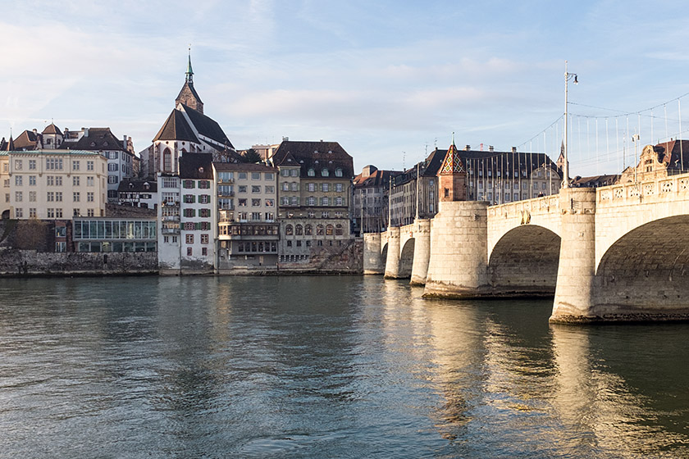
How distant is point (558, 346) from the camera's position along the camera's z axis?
33.0 metres

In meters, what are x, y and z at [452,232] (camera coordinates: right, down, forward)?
(8.48, 0.23, 55.75)

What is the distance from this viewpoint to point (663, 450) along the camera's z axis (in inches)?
728

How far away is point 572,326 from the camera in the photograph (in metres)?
37.6

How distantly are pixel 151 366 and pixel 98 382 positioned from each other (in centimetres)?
332

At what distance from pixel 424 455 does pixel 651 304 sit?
23957 millimetres

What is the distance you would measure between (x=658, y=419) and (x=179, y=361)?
19.3m

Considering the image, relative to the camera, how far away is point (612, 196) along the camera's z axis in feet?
117

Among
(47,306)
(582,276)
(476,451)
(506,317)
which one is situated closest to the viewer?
(476,451)

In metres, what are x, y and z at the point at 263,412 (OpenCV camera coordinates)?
(-2.54, 5.77, 22.31)

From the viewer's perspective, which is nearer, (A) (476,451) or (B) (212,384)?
(A) (476,451)

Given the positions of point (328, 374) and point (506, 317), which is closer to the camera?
point (328, 374)

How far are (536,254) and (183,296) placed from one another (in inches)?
1247

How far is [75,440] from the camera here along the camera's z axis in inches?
773

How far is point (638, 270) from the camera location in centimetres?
3716

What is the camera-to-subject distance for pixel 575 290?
124 feet

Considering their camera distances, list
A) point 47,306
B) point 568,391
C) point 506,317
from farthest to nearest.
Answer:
point 47,306 → point 506,317 → point 568,391

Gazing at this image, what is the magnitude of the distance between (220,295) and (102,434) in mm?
45640

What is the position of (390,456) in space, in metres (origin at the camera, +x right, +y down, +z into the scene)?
(1.19, 5.84, 18.27)

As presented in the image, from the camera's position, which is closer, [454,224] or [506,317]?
[506,317]

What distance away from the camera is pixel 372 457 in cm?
1812

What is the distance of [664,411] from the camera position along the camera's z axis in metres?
22.2

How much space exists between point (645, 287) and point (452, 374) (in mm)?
15479
